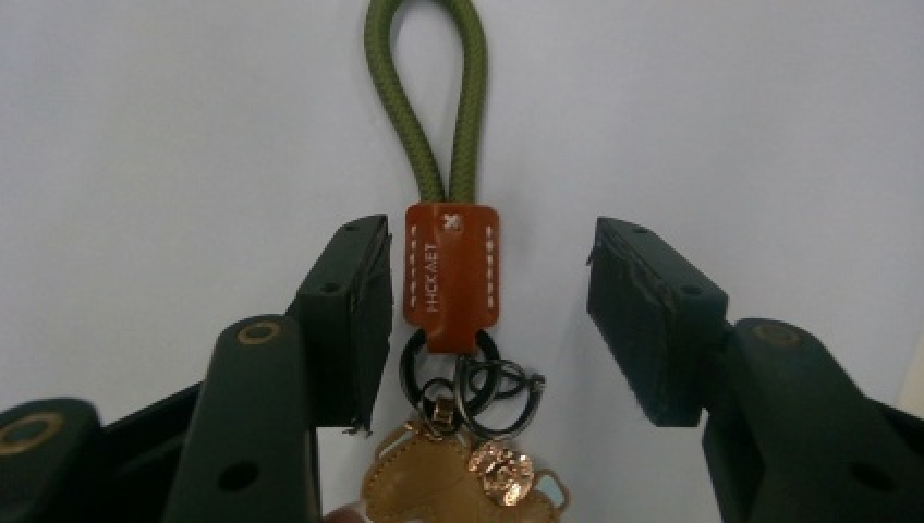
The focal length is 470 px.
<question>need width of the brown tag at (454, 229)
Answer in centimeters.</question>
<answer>2.4 cm</answer>
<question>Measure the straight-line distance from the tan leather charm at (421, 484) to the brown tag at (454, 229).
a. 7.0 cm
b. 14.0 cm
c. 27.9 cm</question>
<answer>a</answer>
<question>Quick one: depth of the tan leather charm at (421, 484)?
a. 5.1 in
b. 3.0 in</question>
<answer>a</answer>
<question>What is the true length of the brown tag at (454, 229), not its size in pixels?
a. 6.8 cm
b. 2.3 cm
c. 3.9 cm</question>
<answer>c</answer>
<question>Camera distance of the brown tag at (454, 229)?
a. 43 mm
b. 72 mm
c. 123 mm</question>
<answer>c</answer>
